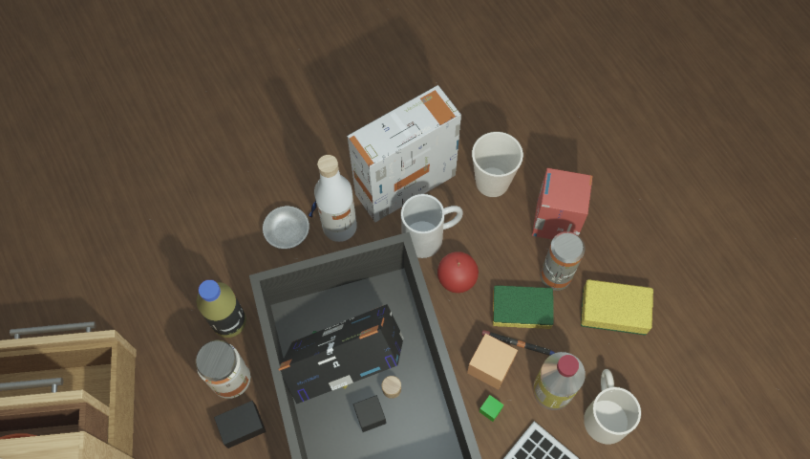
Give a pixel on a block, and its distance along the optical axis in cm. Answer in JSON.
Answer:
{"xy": [370, 413], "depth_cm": 135.4}

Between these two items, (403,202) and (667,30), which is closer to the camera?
(403,202)

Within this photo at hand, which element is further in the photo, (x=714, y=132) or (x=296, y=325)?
(x=714, y=132)

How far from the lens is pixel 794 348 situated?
1.43 meters

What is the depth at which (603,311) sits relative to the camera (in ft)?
4.66

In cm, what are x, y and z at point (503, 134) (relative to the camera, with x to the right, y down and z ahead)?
(16.7, -16.0, 147.9)

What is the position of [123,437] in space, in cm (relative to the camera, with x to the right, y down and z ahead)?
(-42.8, 31.6, 133.5)

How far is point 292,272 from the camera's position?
1.37m

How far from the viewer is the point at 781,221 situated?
1.52 m

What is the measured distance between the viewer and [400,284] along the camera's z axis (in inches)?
58.31

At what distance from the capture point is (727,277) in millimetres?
1483

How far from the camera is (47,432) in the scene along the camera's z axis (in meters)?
1.26

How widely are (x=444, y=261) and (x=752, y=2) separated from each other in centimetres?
83.3

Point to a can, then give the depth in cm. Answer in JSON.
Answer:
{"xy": [562, 260], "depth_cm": 135.8}

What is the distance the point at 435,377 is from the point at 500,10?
0.74 metres

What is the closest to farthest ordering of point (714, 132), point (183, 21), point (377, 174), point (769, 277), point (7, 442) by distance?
point (7, 442)
point (377, 174)
point (769, 277)
point (714, 132)
point (183, 21)

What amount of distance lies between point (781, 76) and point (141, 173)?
47.07 inches

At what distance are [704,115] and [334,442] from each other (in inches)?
34.92

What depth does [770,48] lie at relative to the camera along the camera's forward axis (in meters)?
1.67
